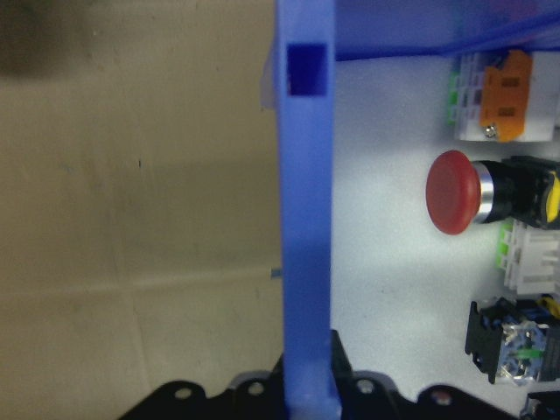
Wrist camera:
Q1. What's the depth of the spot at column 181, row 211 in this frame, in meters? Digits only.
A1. 0.358

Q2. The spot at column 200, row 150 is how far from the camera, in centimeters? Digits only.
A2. 34.4

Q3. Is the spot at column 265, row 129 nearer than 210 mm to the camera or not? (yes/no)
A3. no

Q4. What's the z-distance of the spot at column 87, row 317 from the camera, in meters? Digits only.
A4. 0.378

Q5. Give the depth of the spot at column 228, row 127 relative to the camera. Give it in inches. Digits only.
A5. 13.4

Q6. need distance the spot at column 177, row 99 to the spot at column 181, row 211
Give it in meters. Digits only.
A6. 0.096

